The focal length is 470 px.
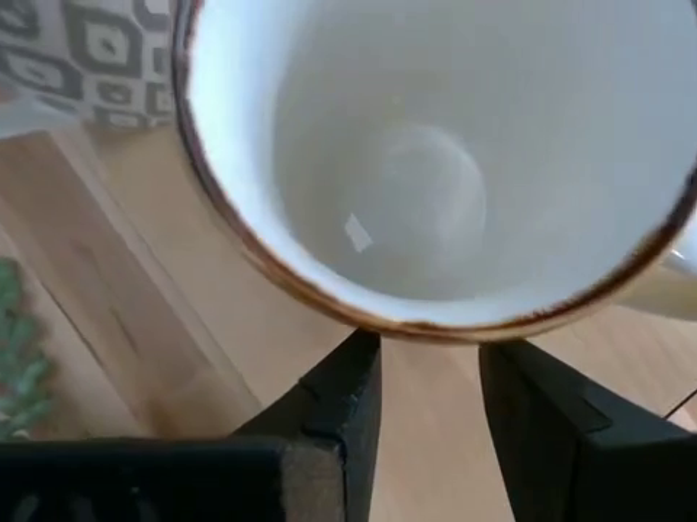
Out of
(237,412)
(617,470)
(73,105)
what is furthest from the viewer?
(237,412)

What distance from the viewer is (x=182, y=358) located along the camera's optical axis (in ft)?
0.774

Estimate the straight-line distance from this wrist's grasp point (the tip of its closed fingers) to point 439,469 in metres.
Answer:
0.098

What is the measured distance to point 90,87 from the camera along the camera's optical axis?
15.1 cm

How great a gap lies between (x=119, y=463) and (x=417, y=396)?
0.523ft

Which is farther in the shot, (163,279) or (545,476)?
(163,279)

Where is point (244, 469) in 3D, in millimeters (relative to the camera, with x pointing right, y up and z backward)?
(-8, -16, -36)

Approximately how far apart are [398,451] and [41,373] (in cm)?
17.5

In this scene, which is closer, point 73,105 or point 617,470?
point 617,470

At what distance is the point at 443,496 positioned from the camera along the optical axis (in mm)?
180

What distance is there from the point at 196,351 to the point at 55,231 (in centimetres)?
9.3

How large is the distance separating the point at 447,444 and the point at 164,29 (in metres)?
0.176

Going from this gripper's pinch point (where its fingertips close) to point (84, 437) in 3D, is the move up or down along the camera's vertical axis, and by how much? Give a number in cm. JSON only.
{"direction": "down", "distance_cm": 6.5}

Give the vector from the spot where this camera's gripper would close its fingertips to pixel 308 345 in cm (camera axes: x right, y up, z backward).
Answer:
(-3.6, -1.5, -8.1)

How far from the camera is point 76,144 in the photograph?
250 millimetres

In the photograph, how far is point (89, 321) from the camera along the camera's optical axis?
0.240m

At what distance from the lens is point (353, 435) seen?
0.212 feet

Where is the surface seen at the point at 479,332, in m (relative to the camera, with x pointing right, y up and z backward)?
(0.018, -0.010, -0.063)

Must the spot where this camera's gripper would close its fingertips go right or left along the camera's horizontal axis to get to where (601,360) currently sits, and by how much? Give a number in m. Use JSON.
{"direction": "right", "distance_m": 0.084}

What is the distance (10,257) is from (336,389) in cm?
23.8

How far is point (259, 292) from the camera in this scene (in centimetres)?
19.2

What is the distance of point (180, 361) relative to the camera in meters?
0.236

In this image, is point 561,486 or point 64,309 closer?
point 561,486

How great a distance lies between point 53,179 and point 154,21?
14.0 cm

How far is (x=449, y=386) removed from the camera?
18.5cm

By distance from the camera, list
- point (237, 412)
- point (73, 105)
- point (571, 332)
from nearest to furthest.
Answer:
1. point (73, 105)
2. point (571, 332)
3. point (237, 412)

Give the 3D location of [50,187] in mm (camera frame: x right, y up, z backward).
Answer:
(-148, 37, -247)
